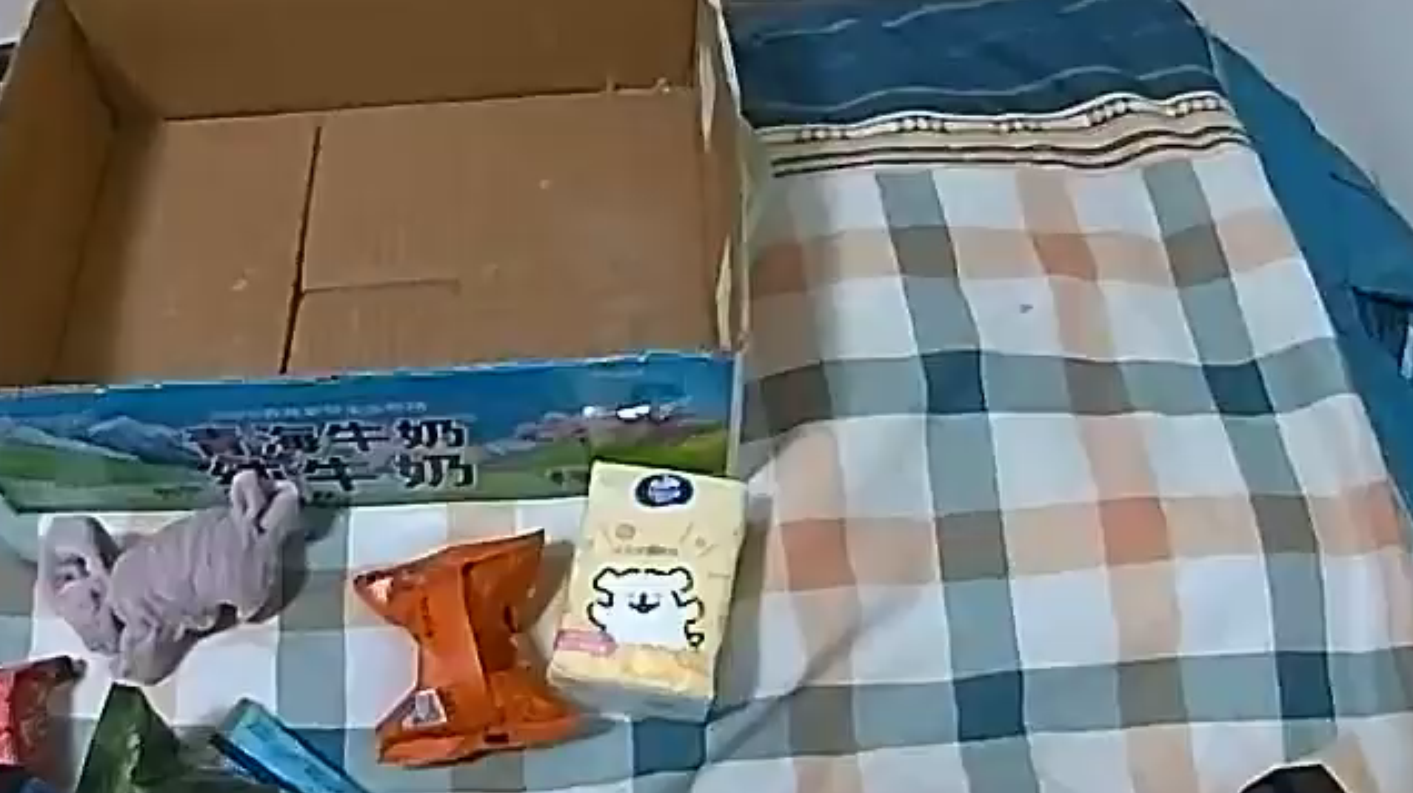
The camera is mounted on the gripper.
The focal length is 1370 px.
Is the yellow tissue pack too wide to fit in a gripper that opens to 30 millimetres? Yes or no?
yes
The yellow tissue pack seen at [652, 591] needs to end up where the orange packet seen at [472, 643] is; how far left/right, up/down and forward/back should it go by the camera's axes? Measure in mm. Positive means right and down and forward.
[-82, 22, -14]
